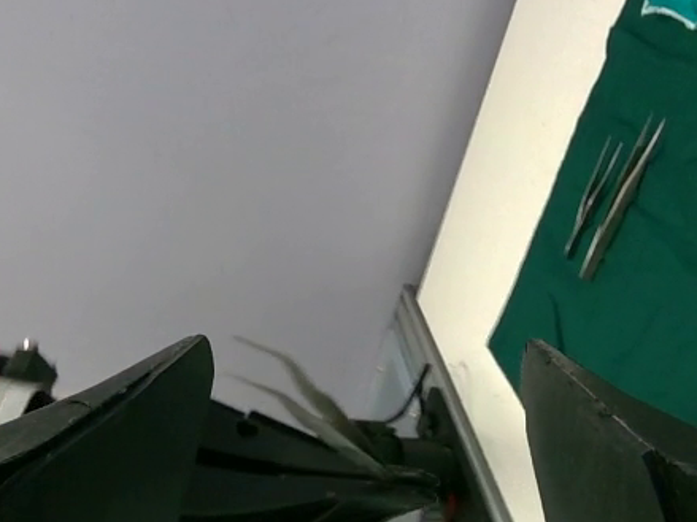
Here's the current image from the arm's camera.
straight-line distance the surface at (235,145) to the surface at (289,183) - 3.2 inches
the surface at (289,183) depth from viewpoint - 31.3 inches
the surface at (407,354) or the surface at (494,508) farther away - the surface at (407,354)
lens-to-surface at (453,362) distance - 27.6 inches
